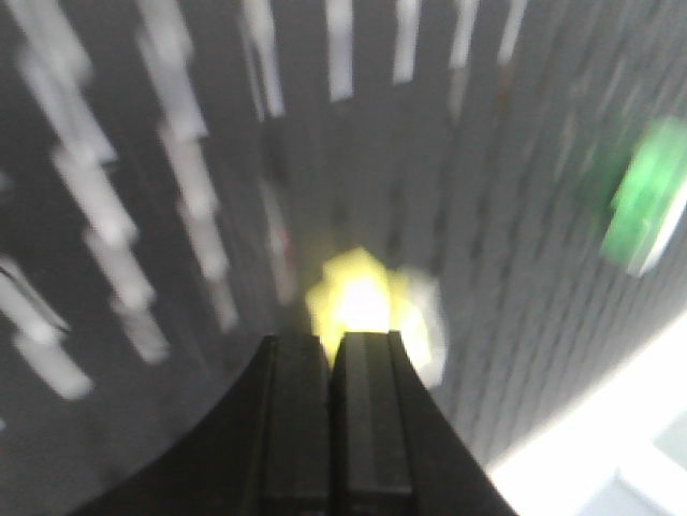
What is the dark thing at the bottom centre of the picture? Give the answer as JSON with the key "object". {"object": "gripper fingers"}
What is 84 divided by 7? It's 12.
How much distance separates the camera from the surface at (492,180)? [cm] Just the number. 16.1
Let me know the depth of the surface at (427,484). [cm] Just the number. 6.9
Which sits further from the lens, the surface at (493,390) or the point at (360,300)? surface at (493,390)
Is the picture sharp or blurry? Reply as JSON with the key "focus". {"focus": "blurry"}
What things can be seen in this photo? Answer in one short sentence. A dark surface with rows of pale marks, a yellow object, a green object, a whitish shape at the lower right and dark gripper fingers.
